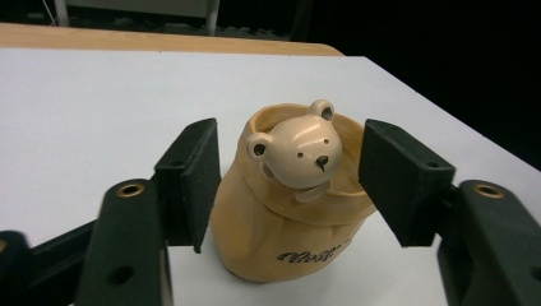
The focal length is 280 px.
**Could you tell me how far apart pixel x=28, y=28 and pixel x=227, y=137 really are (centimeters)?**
28 cm

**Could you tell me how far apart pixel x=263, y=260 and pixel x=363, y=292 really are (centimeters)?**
8 cm

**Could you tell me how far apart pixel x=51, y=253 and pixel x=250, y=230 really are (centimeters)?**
8 cm

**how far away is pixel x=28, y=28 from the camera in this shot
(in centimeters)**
31 cm

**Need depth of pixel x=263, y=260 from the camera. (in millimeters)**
136 mm

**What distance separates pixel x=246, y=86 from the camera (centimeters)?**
32 cm

